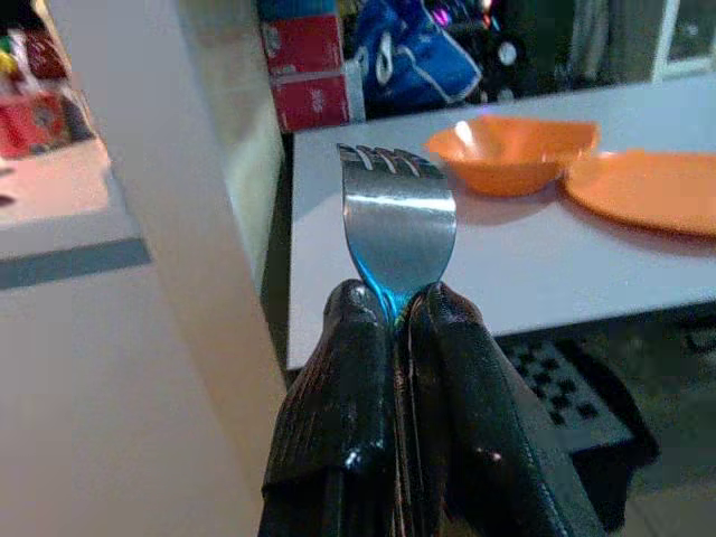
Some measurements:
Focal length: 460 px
The distance between the lens and the spot at (281, 415) is 6.9cm.
Between the spot at (81, 361) and the spot at (148, 181), the one more in the foreground is the spot at (148, 181).
The range from the camera to the spot at (179, 83) is 36.5cm.
Measured from the camera, the spot at (147, 33) is 34.7cm away.
The vector from the spot at (81, 361) to the spot at (281, 415) has a length of 54.1cm.
